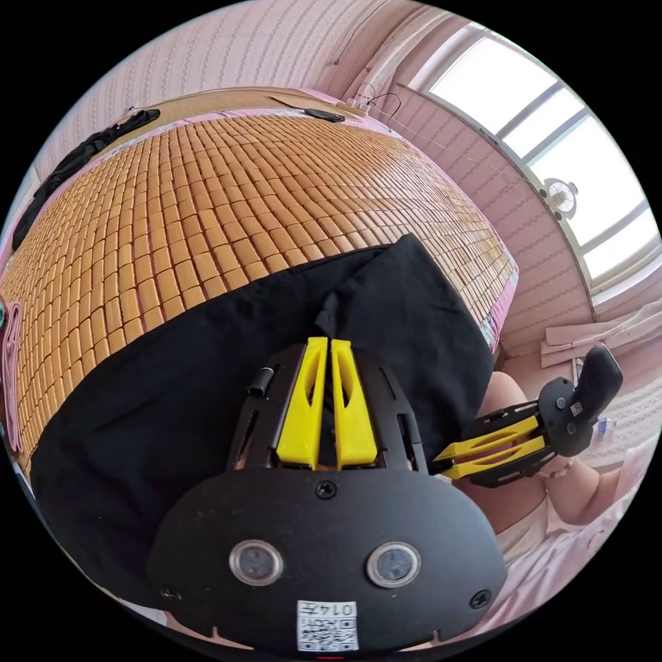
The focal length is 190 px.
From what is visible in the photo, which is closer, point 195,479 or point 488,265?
point 195,479

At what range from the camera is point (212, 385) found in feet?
0.444

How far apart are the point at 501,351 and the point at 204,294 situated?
1899mm

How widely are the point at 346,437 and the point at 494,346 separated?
17.26 inches

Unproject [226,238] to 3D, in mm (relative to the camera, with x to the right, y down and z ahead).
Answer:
(-125, -117, 191)

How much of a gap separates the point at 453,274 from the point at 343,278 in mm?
252

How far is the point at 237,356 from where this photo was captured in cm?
15.0

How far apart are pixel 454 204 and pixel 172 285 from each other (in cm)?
79.5

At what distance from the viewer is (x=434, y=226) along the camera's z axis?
0.355 m

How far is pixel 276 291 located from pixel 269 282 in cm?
1.1

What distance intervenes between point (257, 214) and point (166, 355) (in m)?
0.202

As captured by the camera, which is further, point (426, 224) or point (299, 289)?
point (426, 224)

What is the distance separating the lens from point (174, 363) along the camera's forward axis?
125 millimetres

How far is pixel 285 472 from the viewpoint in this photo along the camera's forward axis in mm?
50

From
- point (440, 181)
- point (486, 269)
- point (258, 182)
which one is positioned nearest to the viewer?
point (258, 182)

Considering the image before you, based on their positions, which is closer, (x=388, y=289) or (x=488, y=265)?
(x=388, y=289)

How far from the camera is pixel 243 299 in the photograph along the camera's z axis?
15.9 cm

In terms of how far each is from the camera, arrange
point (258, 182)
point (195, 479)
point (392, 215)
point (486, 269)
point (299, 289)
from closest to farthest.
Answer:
point (195, 479), point (299, 289), point (258, 182), point (392, 215), point (486, 269)

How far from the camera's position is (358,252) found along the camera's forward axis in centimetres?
22.2

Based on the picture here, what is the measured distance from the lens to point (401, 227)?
0.992ft

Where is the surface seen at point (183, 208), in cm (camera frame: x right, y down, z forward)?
(-20.2, -17.5, 17.9)

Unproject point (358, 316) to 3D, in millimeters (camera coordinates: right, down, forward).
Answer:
(27, -23, 207)

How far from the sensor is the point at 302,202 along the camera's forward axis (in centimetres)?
24.5
